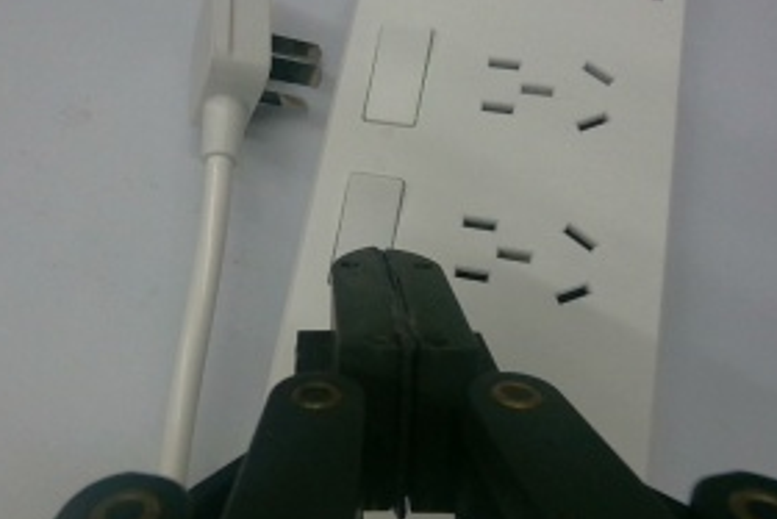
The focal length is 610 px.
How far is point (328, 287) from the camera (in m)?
0.144
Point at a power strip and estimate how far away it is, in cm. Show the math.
Location: (575, 167)
Edge pixels: (330, 136), (668, 211)
Size in the image = √((668 − 330)² + (211 − 136)²) = 346 px
True size ≈ 8.3 cm
Depth = focal length × true size ÷ size in the image = 610 × 8.3 ÷ 346 = 14.6 cm
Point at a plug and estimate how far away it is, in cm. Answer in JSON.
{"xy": [245, 59], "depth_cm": 15.3}
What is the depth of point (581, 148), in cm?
14.5
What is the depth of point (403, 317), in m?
0.083
